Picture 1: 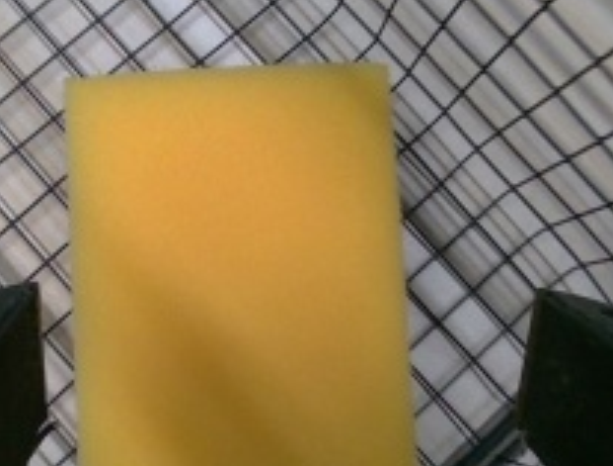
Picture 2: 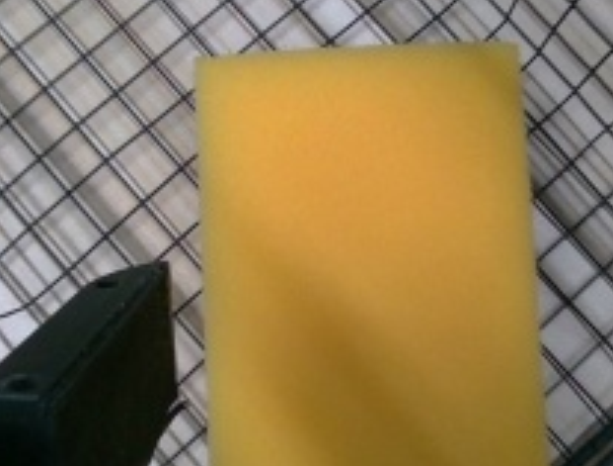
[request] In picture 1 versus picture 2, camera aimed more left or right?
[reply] right
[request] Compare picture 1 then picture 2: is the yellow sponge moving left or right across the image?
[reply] right
